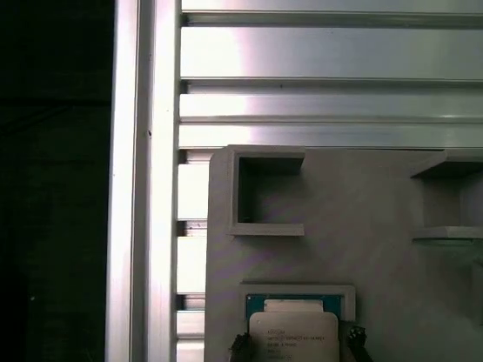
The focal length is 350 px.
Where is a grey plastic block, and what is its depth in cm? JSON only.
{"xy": [472, 187], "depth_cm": 17.3}
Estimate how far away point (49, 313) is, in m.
0.999
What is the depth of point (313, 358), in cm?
16.2
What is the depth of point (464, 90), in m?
0.197
